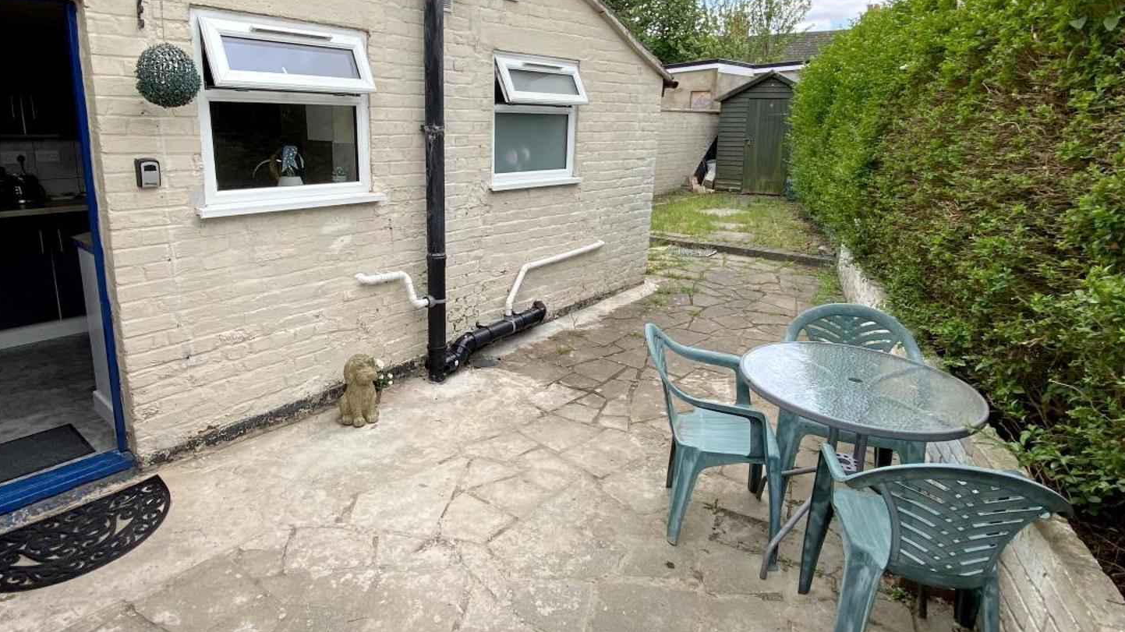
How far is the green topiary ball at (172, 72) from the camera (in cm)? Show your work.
Opposite edges: (135, 76), (201, 76)
Actual size ≈ 30.9 cm
Apparent size = 201 - 135 = 66 px
Focal length ≈ 620 px
Distance = focal length * actual size / apparent size = 620 * 30.9 / 66 = 290.3 cm
